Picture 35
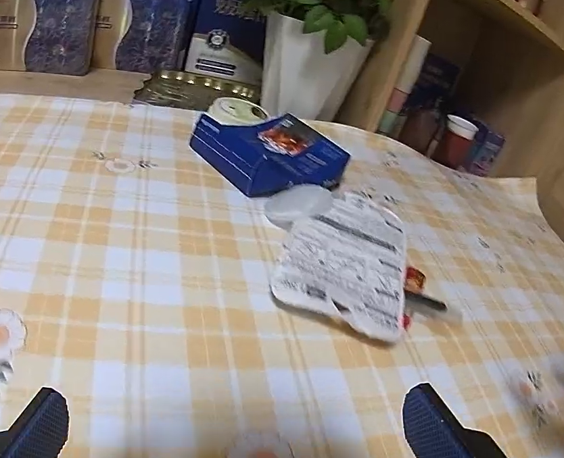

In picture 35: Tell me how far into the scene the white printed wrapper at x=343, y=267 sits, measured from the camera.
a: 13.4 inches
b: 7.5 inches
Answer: a
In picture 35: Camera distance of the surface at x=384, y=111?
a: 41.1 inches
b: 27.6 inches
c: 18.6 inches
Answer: b
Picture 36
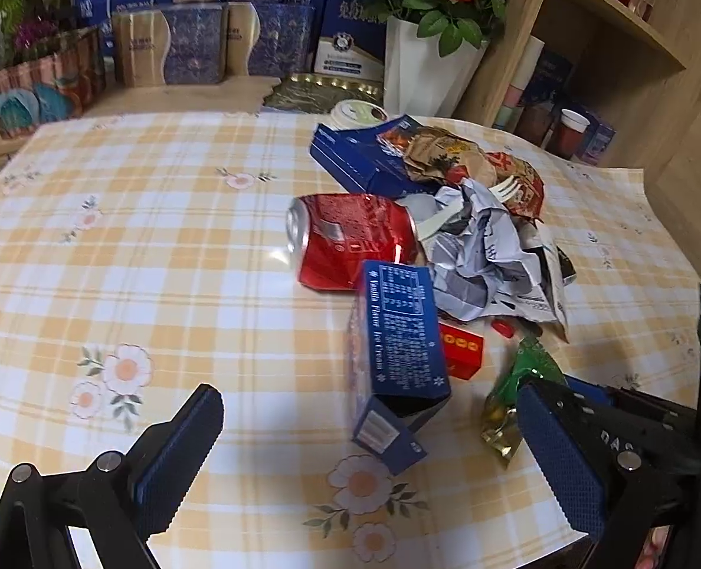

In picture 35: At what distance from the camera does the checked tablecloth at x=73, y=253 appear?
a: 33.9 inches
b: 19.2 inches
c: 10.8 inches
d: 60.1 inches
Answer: c
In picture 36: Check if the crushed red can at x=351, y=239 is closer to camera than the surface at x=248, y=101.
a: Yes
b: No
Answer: a
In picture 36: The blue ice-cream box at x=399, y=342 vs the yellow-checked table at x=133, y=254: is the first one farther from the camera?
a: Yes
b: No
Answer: b
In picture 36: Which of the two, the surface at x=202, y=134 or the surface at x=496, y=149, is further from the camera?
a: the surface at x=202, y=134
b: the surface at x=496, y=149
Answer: b
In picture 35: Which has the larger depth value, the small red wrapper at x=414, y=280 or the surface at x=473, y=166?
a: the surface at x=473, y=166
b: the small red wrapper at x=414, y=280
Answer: a
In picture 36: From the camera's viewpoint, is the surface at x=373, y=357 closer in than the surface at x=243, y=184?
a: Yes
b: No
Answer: a
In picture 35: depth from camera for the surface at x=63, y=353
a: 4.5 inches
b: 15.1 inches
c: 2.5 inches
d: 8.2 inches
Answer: d
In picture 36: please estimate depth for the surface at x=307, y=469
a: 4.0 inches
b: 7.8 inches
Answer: b
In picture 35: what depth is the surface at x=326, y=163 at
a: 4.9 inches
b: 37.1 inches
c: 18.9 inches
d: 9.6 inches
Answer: c
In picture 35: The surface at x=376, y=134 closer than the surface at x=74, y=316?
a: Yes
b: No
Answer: b
